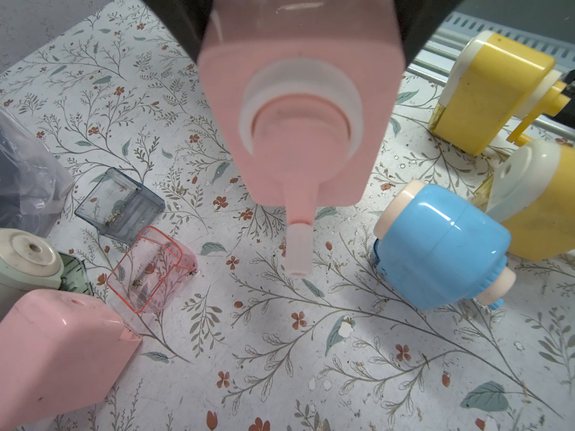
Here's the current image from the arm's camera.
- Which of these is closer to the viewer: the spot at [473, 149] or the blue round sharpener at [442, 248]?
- The blue round sharpener at [442, 248].
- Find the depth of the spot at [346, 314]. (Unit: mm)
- 205 millimetres.
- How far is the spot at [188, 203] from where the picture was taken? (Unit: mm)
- 278 millimetres.
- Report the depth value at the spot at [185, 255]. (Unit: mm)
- 247 millimetres.
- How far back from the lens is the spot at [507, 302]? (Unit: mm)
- 187 millimetres.
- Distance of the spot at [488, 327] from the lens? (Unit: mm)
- 183 millimetres.
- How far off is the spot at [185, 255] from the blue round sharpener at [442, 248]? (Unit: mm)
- 223 millimetres.
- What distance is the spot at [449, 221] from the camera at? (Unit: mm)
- 137 millimetres.
